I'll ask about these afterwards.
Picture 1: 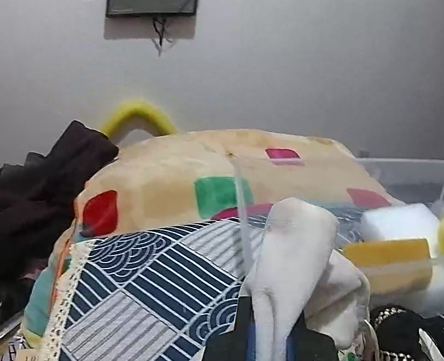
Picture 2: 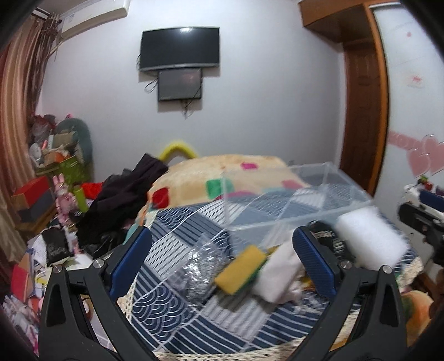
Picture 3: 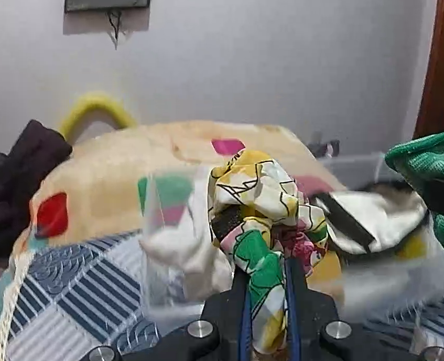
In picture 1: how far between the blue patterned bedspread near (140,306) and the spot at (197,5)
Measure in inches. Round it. 58 inches
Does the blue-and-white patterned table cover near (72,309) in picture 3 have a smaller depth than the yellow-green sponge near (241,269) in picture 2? No
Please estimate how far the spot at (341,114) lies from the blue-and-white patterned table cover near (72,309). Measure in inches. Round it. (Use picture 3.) 79 inches
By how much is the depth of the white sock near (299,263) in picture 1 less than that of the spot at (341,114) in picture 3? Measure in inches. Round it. 72 inches
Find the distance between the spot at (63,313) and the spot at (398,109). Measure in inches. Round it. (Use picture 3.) 95 inches
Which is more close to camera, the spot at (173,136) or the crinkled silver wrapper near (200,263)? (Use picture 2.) The crinkled silver wrapper near (200,263)
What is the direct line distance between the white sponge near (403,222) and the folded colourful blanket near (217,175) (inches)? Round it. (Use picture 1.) 16 inches
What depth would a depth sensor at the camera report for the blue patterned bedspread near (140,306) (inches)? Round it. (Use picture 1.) 10 inches
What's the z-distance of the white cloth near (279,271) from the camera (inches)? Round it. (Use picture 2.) 6 inches
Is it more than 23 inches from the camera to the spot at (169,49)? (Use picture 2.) Yes
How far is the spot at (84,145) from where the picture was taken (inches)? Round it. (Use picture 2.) 47 inches
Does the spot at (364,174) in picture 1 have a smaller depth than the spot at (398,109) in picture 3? Yes
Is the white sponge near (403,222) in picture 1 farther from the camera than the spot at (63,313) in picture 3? Yes
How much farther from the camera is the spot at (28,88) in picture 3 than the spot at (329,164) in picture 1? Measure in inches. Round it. 39 inches
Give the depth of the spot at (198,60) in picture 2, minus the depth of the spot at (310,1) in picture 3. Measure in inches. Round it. -12 inches
